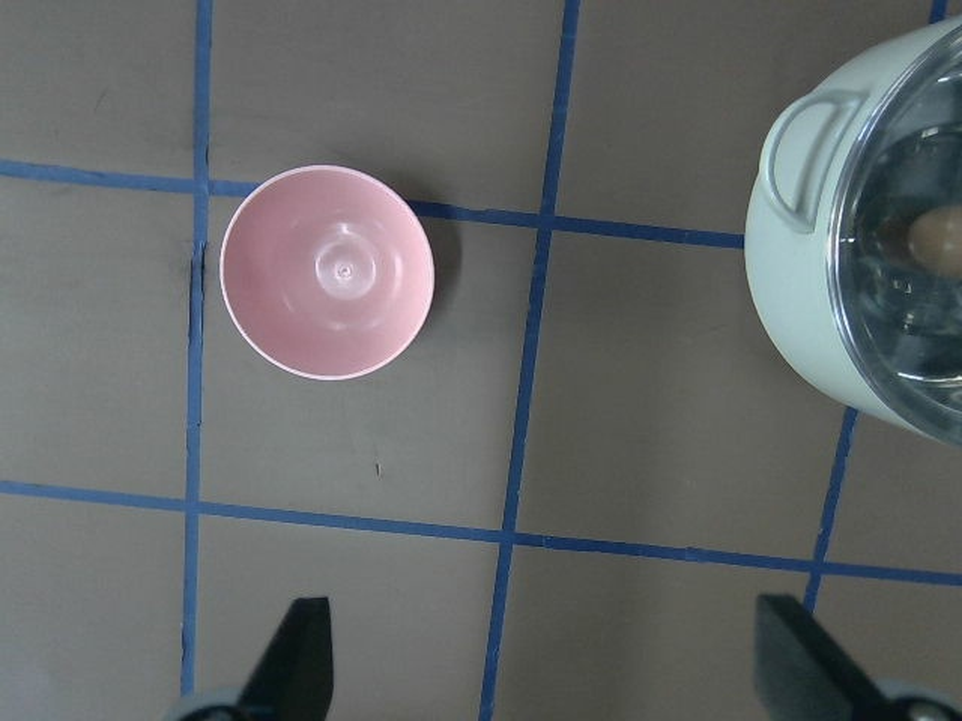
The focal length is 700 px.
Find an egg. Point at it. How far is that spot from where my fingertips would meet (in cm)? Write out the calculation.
Where the fingertips would meet: at (538, 612), depth ~ 16.0 cm
Egg: at (937, 229), depth ~ 42.3 cm
Ahead = object depth - fingertip depth = 42.3 - 16.0 = 26.3 cm
Right of the fingertips ~ 26.2 cm
Down from the fingertips ~ -13.8 cm
Distance = sqrt(ahead**2 + right**2 + down**2) = sqrt(26.3**2 + 26.2**2 + (-13.8)**2) = 39.6 cm
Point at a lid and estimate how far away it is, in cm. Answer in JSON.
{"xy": [896, 218], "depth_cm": 43.3}
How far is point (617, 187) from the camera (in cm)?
47.7
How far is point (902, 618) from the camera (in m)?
0.540
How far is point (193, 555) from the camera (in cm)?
53.4
